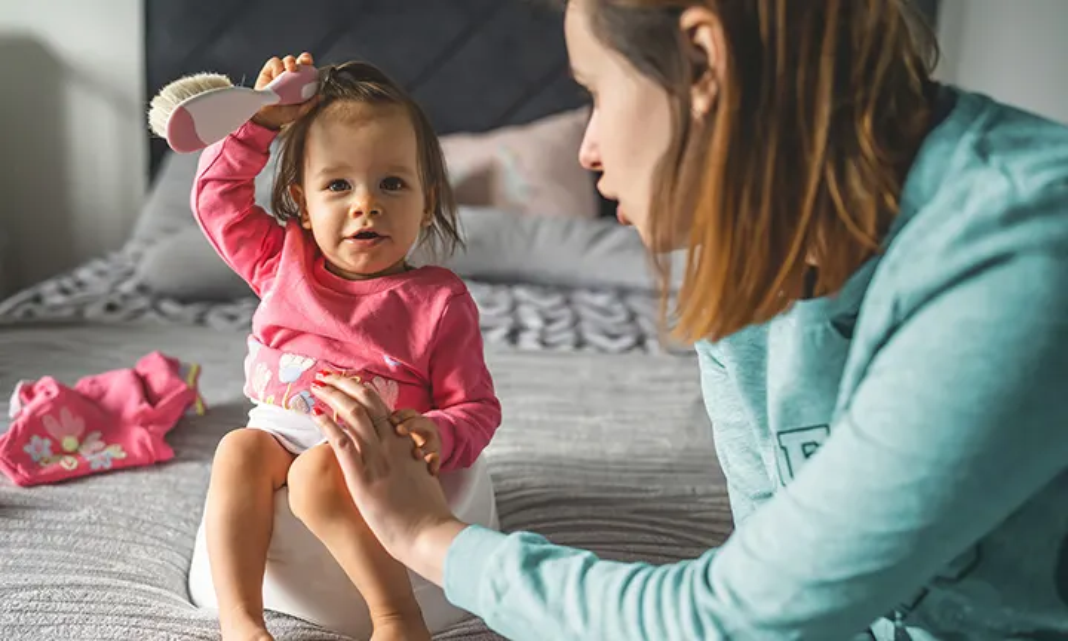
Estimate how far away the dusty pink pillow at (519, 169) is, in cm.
260.7
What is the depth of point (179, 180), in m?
2.604
